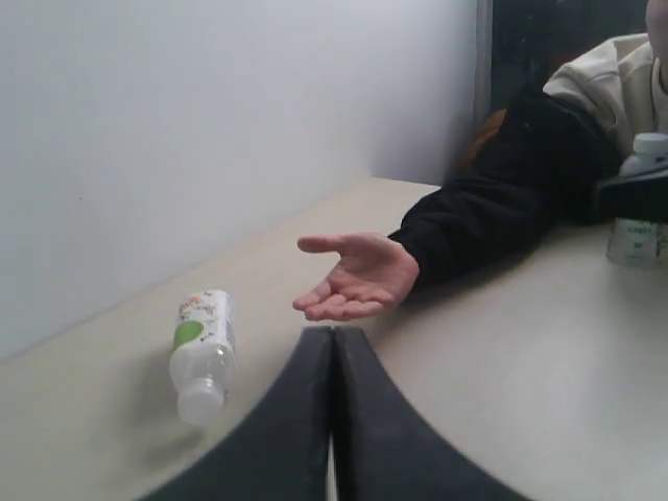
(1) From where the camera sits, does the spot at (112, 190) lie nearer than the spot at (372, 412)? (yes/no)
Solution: no
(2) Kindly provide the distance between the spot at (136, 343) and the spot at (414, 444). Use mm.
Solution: 642 mm
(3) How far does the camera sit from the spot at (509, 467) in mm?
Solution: 416 mm
